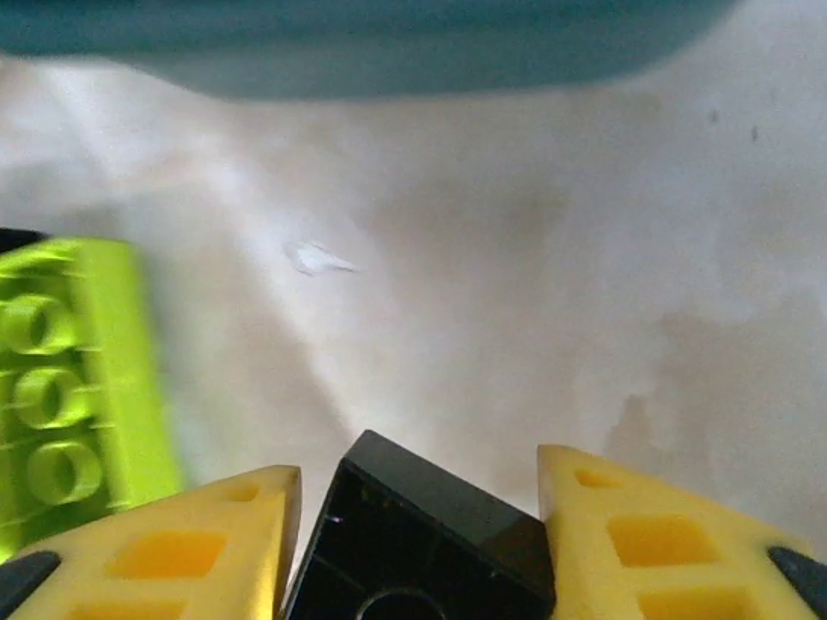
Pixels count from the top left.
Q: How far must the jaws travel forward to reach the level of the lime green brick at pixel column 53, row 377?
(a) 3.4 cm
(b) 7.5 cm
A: (a)
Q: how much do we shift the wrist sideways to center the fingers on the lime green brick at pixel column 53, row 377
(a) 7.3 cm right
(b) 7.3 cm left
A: (b)
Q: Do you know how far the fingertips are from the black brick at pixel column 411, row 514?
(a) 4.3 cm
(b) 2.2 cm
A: (b)
